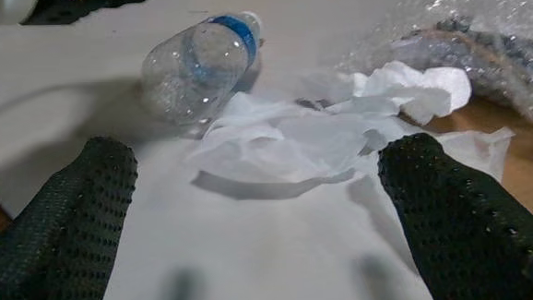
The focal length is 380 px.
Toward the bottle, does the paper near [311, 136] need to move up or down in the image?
up
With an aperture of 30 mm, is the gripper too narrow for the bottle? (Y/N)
Y
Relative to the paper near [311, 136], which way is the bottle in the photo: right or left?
left
